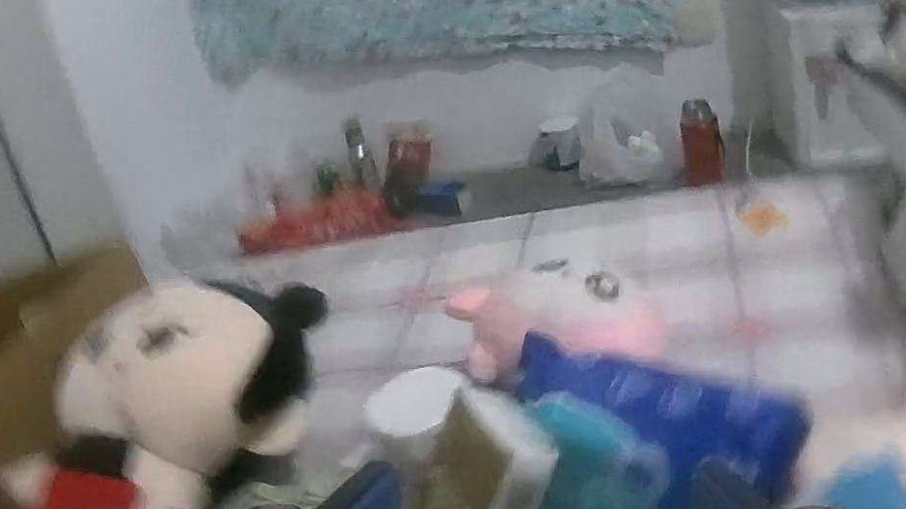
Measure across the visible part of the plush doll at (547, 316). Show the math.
Physical size ≈ 9.2 cm
Opposite edges: (473, 327), (656, 302)
Size in pixels = √((656 − 473)² + (327 − 302)²) = 185 px
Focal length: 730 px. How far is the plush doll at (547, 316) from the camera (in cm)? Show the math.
Distance from the camera = focal length × physical size ÷ size in pixels = 730 × 9.2 ÷ 185 = 36.3 cm
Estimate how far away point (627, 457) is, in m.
0.26
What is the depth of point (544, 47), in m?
1.69
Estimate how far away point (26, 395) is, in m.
0.37
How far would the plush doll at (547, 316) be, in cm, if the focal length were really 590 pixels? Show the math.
Distance from the camera = focal length × physical size ÷ size in pixels = 590 × 9.2 ÷ 185 = 29.3 cm
